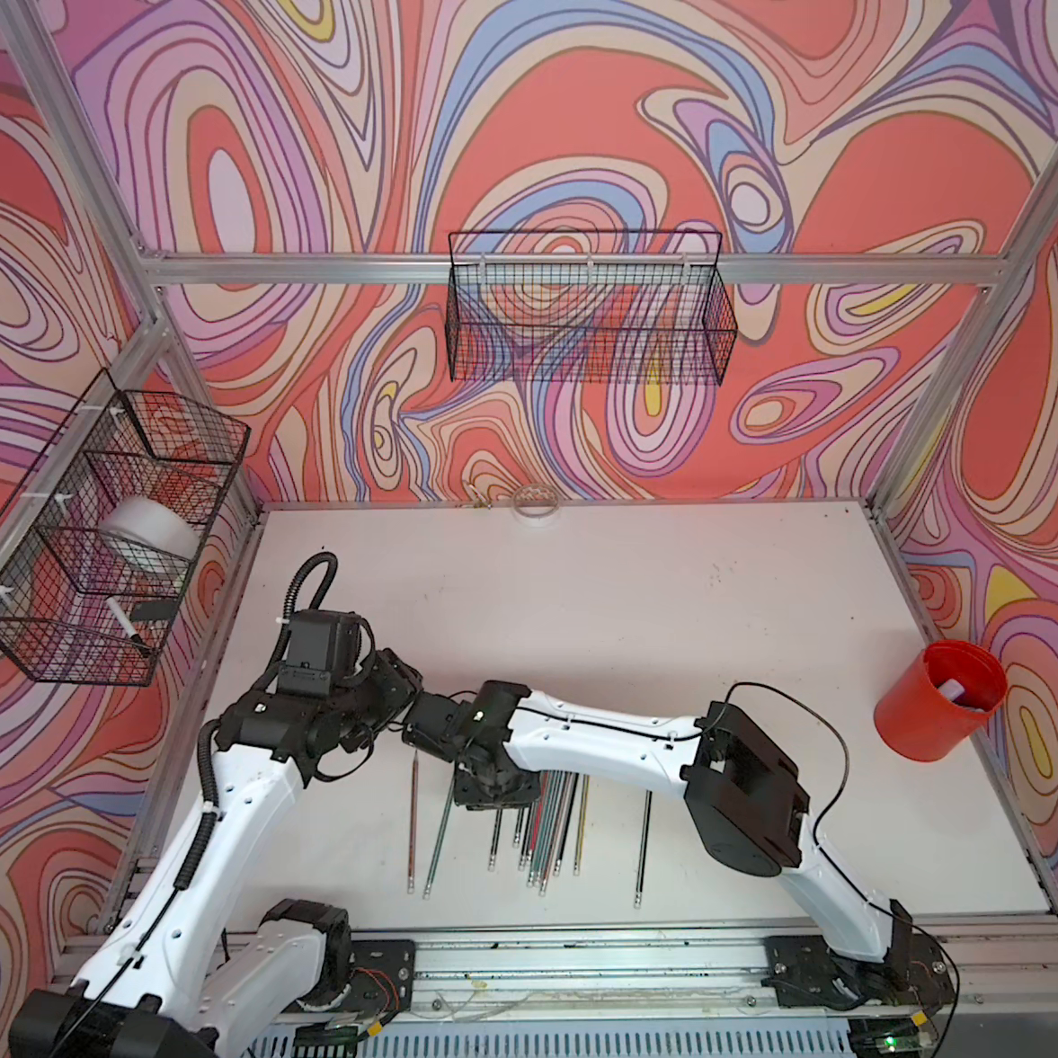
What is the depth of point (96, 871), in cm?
82.8
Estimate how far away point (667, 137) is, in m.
0.82
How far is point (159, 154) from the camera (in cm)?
81.0
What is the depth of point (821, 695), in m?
0.98
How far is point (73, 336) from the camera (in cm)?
79.6
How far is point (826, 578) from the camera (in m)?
1.13
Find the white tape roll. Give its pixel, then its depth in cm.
(153, 522), 75.2 cm
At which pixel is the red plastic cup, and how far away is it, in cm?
(951, 689), 90.6 cm
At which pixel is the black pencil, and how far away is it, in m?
(639, 884), 0.814 m
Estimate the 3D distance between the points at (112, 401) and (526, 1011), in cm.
87.5
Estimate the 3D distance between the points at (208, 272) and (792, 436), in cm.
94.5
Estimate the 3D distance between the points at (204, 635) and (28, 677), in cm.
41.4
